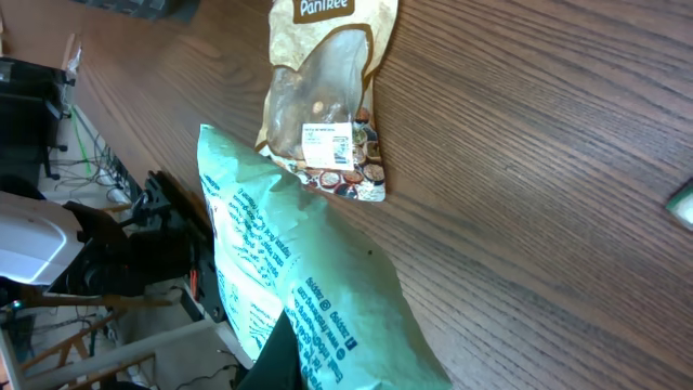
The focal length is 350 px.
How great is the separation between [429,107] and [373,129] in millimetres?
49

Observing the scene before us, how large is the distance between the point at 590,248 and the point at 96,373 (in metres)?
2.06

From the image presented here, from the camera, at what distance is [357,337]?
78mm

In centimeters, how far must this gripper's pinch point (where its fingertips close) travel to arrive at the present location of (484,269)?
19.5

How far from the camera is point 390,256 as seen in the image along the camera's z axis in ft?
1.00

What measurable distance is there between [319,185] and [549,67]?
19.5 centimetres

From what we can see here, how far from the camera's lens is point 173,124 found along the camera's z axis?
0.52 meters

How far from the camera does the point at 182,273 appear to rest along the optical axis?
43.4cm

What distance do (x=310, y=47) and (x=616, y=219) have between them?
0.28m

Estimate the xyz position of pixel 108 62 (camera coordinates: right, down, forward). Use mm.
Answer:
(-439, -246, 652)

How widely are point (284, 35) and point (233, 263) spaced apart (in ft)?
0.96

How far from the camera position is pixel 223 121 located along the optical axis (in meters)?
0.44

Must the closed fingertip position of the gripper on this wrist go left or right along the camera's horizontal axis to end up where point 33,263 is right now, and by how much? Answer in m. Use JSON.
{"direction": "left", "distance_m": 0.269}

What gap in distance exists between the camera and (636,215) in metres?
0.21

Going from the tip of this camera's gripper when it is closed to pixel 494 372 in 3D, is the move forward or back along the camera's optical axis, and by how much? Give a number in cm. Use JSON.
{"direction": "back", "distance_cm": 3.4}

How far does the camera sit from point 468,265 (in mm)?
265

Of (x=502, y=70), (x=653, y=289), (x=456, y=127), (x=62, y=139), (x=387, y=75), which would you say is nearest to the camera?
(x=653, y=289)

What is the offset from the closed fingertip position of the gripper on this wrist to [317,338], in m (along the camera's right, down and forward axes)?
(-0.006, -0.002, -0.016)

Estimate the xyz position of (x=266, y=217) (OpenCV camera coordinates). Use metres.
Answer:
(-0.022, 0.007, 0.102)

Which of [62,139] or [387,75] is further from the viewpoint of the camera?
[62,139]

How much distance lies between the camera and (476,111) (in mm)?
259

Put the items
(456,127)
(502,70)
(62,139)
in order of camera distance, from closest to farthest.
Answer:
1. (502,70)
2. (456,127)
3. (62,139)

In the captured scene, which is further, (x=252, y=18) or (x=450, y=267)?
(x=252, y=18)

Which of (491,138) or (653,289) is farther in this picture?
(491,138)

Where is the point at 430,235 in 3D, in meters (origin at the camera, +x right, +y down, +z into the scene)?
(0.070, 0.034, 0.283)

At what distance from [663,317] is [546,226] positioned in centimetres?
7.6

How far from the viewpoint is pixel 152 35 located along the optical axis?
1.805ft
